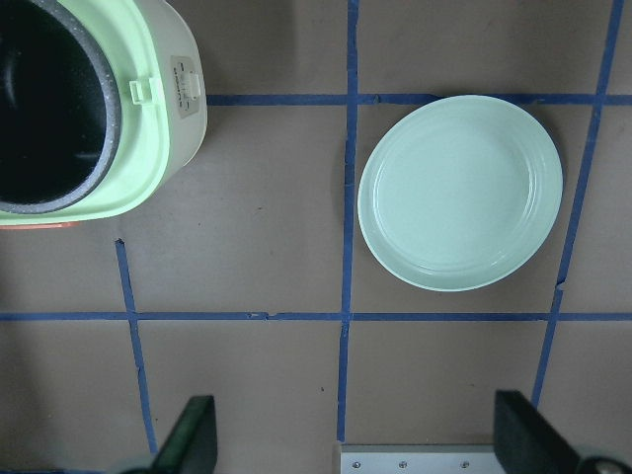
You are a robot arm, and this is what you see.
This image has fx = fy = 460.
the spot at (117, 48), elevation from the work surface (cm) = 17.0
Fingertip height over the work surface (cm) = 32.9
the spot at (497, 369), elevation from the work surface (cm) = 0.0
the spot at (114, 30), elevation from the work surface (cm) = 17.6
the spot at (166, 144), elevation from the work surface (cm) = 16.1
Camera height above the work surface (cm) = 45.7
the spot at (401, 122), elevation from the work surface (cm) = 2.1
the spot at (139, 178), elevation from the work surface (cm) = 16.1
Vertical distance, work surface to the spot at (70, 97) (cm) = 6.7
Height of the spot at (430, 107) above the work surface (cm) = 2.0
